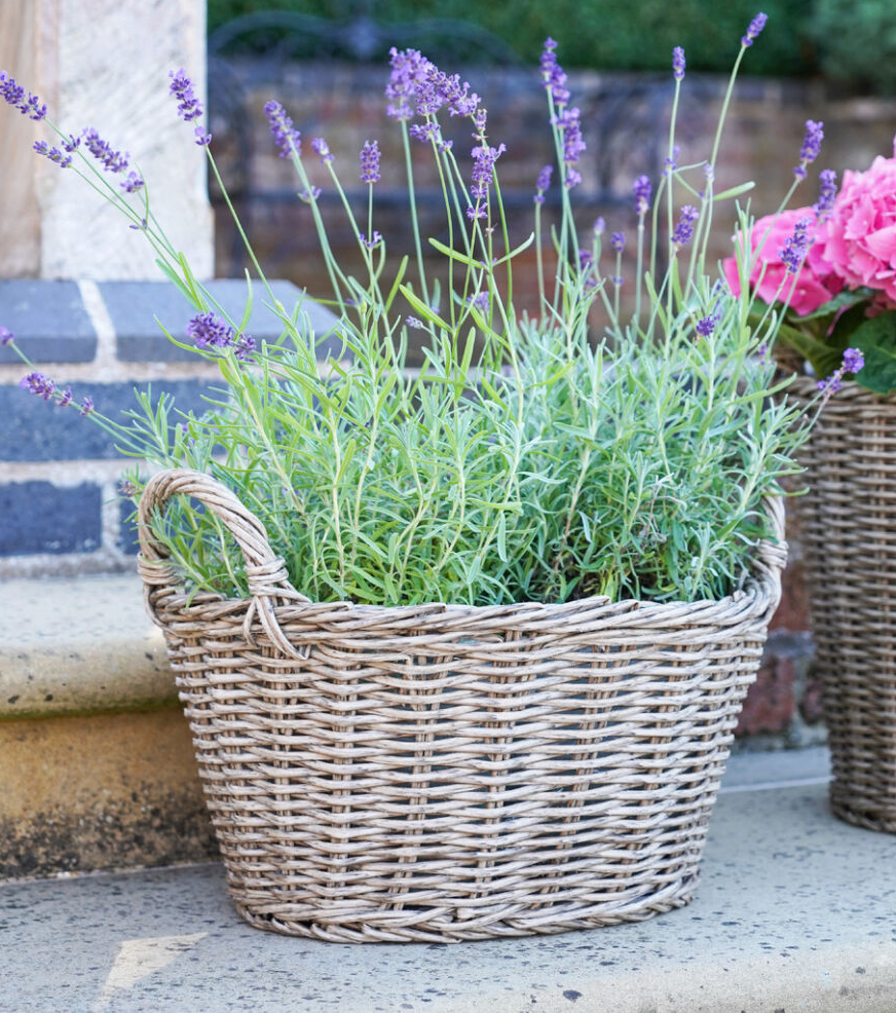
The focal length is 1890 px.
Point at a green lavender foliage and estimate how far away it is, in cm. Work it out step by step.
Pixel: (488, 409)
Edges: (94, 421), (778, 390)
Size in the image = sqrt((778 - 94)^2 + (421 - 390)^2) = 685 px
True size ≈ 41.9 cm
Distance from the camera = focal length * true size / size in the image = 1890 * 41.9 / 685 = 115.6 cm
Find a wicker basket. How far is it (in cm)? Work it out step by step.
Pixel: (453, 748)
Edges: (191, 727), (720, 768)
Size in the image = sqrt((720 - 191)^2 + (768 - 727)^2) = 531 px
True size ≈ 31.2 cm
Distance from the camera = focal length * true size / size in the image = 1890 * 31.2 / 531 = 111.1 cm
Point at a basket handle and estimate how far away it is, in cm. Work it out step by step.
Pixel: (244, 535)
Edges: (147, 482), (305, 650)
Size in the image = sqrt((305 - 147)^2 + (650 - 482)^2) = 231 px
True size ≈ 13.1 cm
Distance from the camera = focal length * true size / size in the image = 1890 * 13.1 / 231 = 107.2 cm
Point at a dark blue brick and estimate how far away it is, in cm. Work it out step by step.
Pixel: (178, 311)
Edges: (112, 320), (326, 309)
Size in the image = sqrt((326 - 112)^2 + (320 - 309)^2) = 214 px
True size ≈ 18.4 cm
Distance from the camera = focal length * true size / size in the image = 1890 * 18.4 / 214 = 162.5 cm
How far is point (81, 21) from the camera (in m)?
1.672
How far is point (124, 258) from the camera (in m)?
1.710
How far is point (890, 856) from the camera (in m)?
1.316
